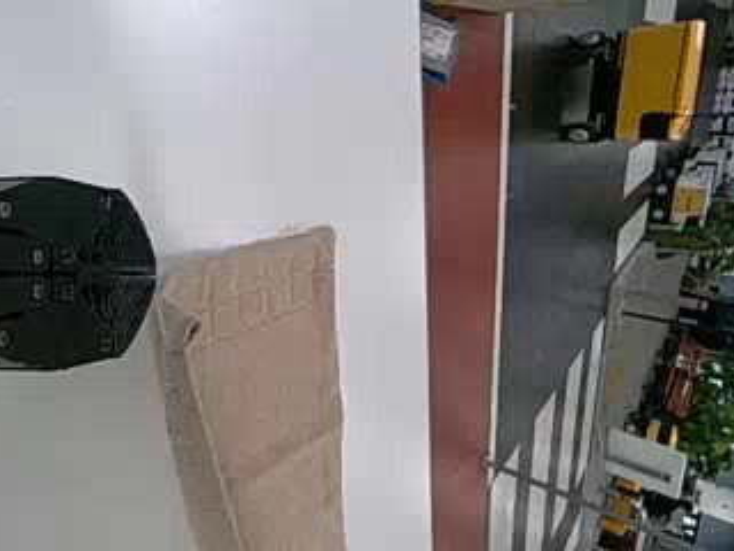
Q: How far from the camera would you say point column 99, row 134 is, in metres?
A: About 0.30 metres
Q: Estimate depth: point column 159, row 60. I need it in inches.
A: About 13 inches
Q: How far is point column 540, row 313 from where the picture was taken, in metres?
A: About 4.10 metres
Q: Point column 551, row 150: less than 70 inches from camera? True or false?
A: False
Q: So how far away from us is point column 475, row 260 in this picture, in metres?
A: About 2.94 metres
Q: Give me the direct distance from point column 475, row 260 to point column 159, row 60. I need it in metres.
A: About 2.72 metres
